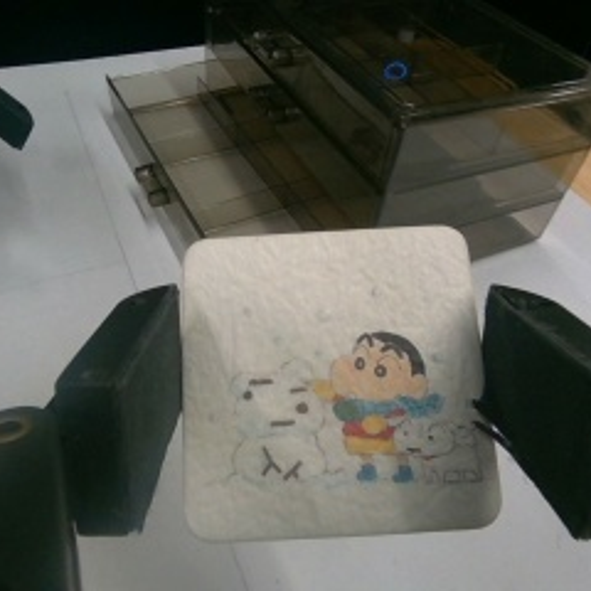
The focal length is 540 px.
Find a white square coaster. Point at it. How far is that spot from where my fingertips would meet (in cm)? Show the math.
Where the fingertips would meet: pixel (327, 326), depth: about 11.2 cm
White square coaster: pixel (338, 449), depth: about 8.2 cm
Ahead = object depth - fingertip depth = 8.2 - 11.2 = -3.0 cm
Right of the fingertips: about -0.1 cm
Down from the fingertips: about 1.7 cm
Straight-line distance = sqrt(ahead^2 + right^2 + down^2) = sqrt((-3.0)^2 + (-0.1)^2 + 1.7^2) = 3.4 cm
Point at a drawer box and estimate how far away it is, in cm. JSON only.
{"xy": [363, 114], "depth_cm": 22.7}
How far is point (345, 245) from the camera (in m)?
0.090
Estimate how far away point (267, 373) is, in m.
0.085
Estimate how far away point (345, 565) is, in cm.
19.4
